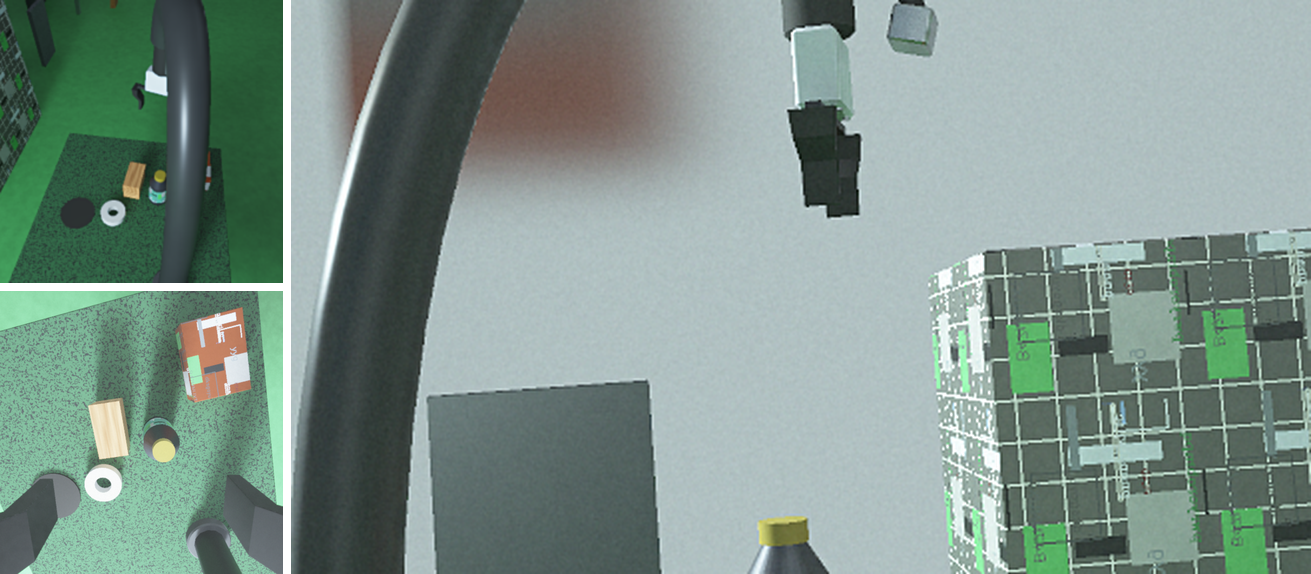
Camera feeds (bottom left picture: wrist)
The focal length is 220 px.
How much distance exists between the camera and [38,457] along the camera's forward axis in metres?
0.424

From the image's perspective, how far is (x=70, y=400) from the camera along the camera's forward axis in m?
0.399

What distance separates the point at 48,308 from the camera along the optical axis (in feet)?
3.525

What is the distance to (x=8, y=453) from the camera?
0.422m

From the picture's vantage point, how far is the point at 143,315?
14.43 inches

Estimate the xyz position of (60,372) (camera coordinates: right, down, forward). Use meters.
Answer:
(-0.139, -0.103, 0.387)

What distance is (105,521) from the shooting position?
1.500 ft

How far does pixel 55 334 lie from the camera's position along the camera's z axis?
373mm

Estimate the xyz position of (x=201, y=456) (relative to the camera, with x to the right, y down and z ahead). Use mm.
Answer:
(114, 46, 424)

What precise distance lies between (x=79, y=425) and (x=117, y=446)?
98mm

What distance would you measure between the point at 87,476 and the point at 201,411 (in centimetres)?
23.9

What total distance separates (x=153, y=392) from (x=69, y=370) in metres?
0.147

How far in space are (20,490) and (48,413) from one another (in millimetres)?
169

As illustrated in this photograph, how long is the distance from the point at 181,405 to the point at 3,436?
13.13 inches

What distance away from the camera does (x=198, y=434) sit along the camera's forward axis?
413mm

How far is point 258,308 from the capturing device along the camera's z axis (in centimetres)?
36.4

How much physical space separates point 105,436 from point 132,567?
0.323 metres

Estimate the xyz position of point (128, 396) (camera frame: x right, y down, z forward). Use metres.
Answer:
(-0.023, -0.064, 0.397)
